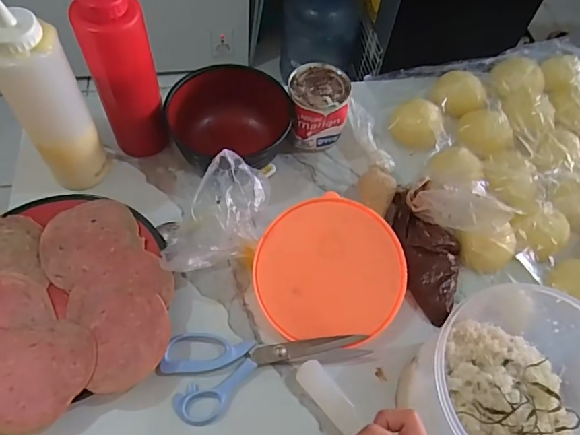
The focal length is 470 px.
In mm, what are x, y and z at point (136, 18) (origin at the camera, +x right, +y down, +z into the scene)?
(-145, -188, 446)

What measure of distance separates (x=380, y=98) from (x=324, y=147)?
10.5 cm

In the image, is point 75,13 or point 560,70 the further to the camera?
point 560,70

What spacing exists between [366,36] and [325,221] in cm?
134.1

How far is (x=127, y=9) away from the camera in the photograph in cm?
43.5

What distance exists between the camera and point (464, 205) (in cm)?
47.8

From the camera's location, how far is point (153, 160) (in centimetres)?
58.0

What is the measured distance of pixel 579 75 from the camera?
2.101 feet

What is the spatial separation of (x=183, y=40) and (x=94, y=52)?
1370 mm

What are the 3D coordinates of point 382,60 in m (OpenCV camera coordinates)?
(0.304, -0.512, 1.543)

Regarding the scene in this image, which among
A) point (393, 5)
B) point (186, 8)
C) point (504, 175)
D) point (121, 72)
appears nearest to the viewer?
point (121, 72)

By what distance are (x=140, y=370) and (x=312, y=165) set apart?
30.9 cm

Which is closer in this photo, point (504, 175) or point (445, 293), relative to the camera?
point (445, 293)

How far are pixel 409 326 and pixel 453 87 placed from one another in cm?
33.0

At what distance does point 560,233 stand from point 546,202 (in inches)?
1.54

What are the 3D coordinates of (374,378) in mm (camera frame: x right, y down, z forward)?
(83, 158, 462)

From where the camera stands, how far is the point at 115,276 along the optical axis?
0.486 m

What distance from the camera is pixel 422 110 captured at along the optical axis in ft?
1.944

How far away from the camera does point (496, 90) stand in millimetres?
629

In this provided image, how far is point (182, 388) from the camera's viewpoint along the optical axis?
446 mm

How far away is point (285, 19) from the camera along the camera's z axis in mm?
1638

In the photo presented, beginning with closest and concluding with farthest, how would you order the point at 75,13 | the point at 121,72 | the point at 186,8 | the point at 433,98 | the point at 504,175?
the point at 75,13 → the point at 121,72 → the point at 504,175 → the point at 433,98 → the point at 186,8

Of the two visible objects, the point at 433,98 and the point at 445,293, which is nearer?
the point at 445,293
